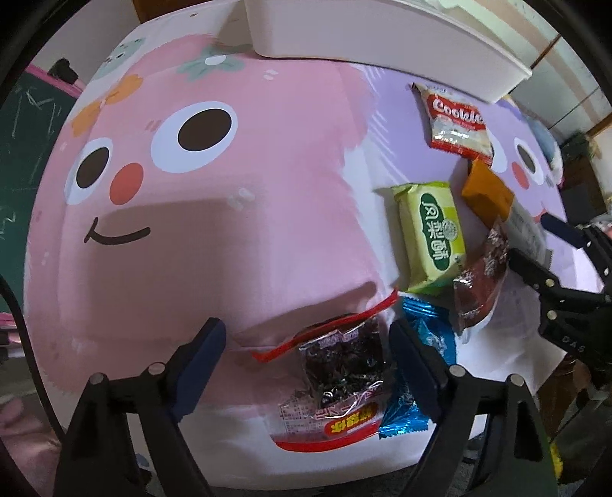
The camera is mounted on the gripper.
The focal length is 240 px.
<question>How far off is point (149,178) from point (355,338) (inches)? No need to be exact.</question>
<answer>6 inches</answer>
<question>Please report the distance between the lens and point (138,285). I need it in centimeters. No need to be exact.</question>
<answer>It's roughly 12 centimeters from the lens.</answer>
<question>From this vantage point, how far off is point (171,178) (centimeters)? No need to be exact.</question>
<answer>Maybe 13 centimeters.</answer>
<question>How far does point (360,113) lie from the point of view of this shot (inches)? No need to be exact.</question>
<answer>Approximately 6 inches.</answer>
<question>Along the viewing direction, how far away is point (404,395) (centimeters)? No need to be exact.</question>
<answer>The camera is 9 centimeters from point (404,395).</answer>
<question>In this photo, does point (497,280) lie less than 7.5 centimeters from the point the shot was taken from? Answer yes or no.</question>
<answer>no</answer>
